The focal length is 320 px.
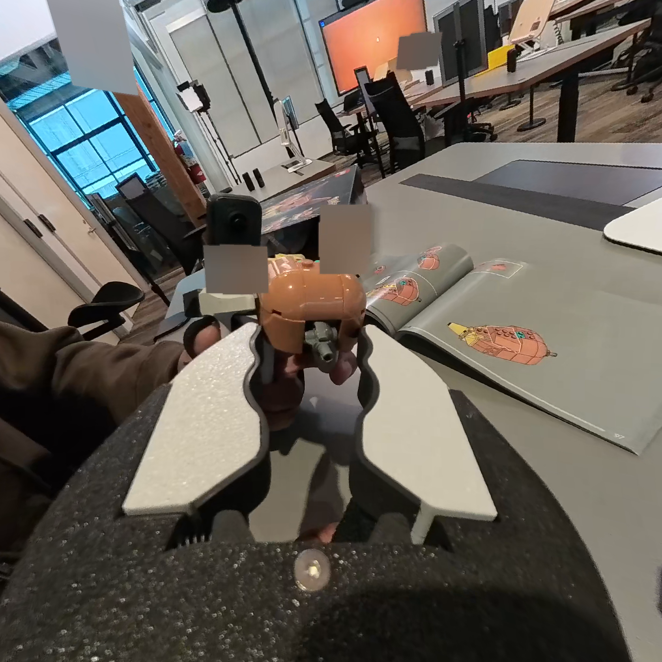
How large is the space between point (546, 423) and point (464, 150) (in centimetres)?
71.2

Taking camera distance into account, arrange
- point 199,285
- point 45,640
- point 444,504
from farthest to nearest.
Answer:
point 199,285 > point 444,504 > point 45,640

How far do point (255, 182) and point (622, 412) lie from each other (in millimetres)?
2375

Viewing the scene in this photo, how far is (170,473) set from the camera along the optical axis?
0.06 m

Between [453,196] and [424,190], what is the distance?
0.09 m

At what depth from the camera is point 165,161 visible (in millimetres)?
2539

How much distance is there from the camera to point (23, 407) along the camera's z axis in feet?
0.92

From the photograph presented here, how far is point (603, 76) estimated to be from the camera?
387.5 cm

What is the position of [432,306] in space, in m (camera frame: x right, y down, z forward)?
(0.094, -0.021, 0.306)

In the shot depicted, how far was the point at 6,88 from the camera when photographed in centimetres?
349.6

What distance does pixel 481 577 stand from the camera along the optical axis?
5.0cm

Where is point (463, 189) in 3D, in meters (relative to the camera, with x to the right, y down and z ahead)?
(0.219, -0.235, 0.565)

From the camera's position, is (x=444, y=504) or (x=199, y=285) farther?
(x=199, y=285)

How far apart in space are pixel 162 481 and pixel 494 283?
0.31 m

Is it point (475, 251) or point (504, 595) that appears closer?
point (504, 595)

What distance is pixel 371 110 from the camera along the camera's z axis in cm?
245.7

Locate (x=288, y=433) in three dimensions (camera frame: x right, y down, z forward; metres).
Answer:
(-0.038, 0.091, 0.271)

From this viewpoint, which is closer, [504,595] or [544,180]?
[504,595]

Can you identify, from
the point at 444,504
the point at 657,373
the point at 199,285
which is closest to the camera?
the point at 444,504

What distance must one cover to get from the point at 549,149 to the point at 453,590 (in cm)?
69.7

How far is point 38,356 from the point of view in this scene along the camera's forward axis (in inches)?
12.00

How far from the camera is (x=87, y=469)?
6.4cm

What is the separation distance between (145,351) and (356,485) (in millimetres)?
305
